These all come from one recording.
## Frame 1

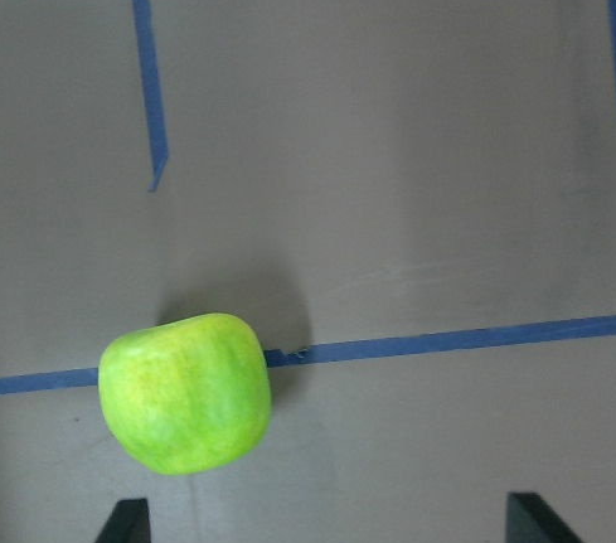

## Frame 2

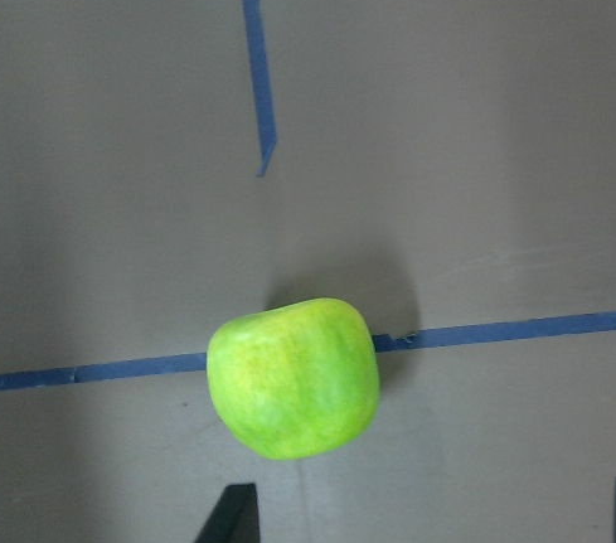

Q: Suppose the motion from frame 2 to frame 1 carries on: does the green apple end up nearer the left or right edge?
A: left
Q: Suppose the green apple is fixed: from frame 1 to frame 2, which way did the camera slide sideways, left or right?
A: left
